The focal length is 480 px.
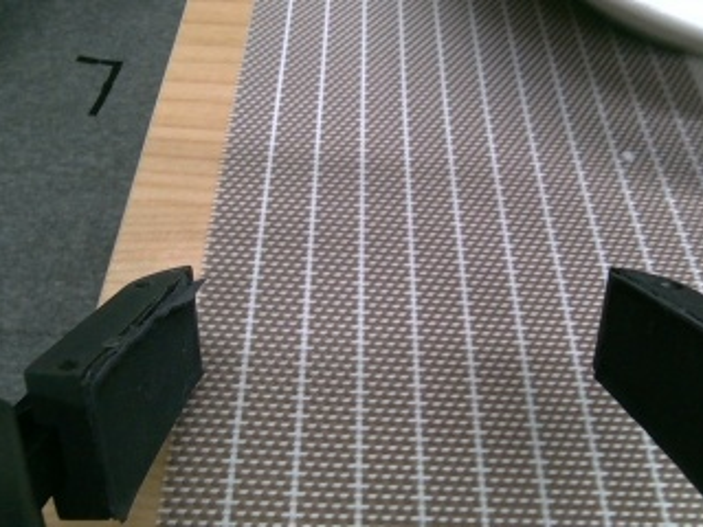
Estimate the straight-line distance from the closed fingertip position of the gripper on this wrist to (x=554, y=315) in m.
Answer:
0.039

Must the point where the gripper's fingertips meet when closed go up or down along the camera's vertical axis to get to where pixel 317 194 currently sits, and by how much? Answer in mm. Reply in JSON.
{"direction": "up", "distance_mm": 26}

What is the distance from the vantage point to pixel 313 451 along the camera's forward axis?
0.321 feet

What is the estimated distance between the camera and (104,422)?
2.37 inches

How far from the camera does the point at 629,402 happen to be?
0.082m

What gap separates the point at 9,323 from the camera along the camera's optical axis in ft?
2.460

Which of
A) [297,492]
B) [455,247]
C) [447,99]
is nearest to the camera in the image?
[297,492]

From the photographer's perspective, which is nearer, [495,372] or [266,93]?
[495,372]

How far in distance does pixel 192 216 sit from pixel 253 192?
17 millimetres

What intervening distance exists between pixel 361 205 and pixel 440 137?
34 millimetres

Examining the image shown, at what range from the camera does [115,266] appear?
114 millimetres

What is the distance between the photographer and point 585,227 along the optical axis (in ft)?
0.422

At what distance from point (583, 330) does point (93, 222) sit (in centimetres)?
89.6

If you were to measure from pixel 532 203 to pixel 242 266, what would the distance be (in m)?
0.080

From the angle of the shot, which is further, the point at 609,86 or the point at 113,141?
the point at 113,141

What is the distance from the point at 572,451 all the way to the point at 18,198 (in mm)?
1001

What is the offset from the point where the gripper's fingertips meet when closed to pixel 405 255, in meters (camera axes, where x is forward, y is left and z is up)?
(0.007, -0.003, 0.009)

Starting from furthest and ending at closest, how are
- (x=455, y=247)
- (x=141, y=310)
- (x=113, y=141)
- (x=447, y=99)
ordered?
(x=113, y=141)
(x=447, y=99)
(x=455, y=247)
(x=141, y=310)

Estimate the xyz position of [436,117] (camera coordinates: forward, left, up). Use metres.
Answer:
(0.143, -0.025, 0.044)

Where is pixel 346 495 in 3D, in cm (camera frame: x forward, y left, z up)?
(9.5, 0.1, -4.6)

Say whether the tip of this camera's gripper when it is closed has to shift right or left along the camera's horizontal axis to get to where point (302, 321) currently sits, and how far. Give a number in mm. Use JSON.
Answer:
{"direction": "left", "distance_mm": 22}

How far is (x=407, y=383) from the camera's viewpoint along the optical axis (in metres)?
0.106

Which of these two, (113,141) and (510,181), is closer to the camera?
(510,181)

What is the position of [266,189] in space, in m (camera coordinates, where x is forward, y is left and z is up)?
(0.127, 0.022, 0.019)

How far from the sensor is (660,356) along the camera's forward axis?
2.94 inches

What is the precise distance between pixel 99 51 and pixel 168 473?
1.184 m

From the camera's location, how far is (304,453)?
0.320 feet
